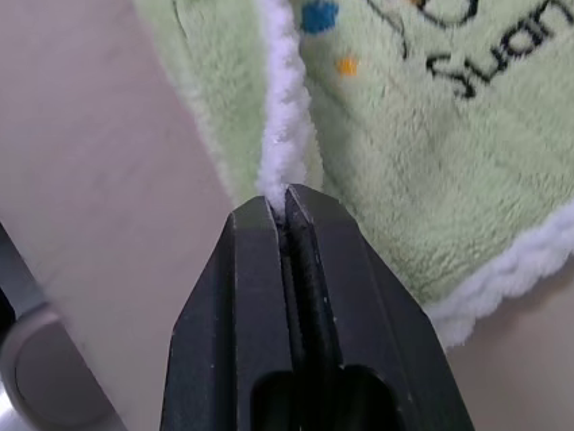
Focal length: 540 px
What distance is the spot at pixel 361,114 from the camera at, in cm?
12.3
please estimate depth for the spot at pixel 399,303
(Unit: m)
0.069
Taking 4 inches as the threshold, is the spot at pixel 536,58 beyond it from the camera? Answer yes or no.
yes
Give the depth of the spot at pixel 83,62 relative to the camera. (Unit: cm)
15.5
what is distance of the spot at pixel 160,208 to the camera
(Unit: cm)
14.0
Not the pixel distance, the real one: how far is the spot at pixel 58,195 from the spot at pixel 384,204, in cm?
9.1
